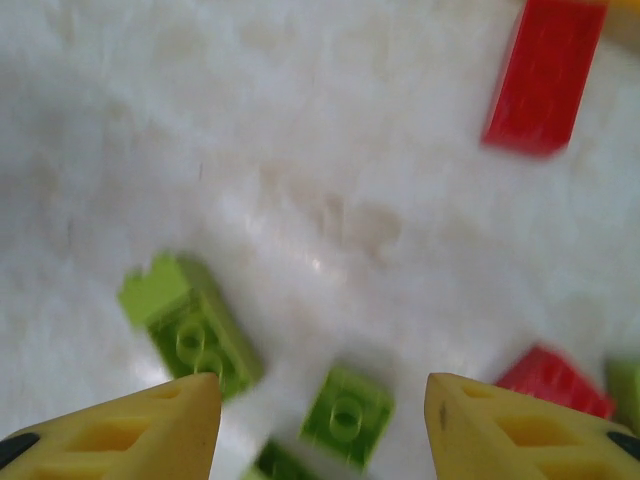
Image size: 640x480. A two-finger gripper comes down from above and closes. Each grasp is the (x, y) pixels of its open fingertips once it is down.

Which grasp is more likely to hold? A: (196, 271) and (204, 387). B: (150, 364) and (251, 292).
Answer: B

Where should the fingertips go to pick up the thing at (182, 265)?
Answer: [[154, 358], [247, 298]]

